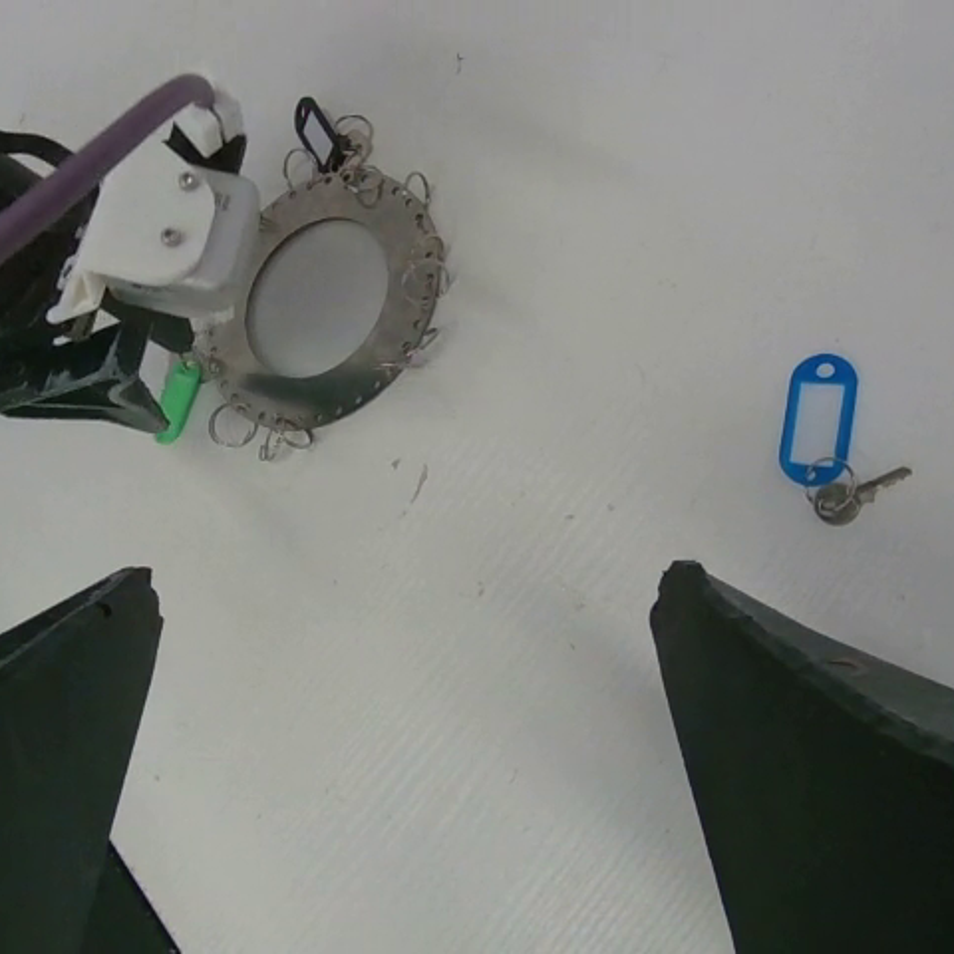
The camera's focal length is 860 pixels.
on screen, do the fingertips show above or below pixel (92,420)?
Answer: The fingertips appear below pixel (92,420) in the shot.
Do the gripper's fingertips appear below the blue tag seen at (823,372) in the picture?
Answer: Yes.
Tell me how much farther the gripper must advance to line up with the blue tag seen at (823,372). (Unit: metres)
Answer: Something like 0.146 metres.
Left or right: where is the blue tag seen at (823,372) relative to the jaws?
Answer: Pretty sure it's right.
